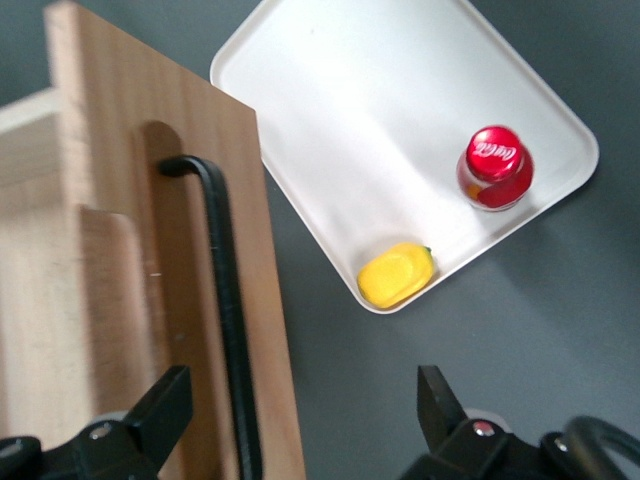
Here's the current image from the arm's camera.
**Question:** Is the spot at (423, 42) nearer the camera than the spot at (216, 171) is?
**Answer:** nope

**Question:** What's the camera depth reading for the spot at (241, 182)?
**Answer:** 9.4 inches

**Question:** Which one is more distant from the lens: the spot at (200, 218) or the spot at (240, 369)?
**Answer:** the spot at (200, 218)

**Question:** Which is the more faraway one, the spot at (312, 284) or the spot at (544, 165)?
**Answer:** the spot at (312, 284)

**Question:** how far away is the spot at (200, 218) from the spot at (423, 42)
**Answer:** 13.2 inches

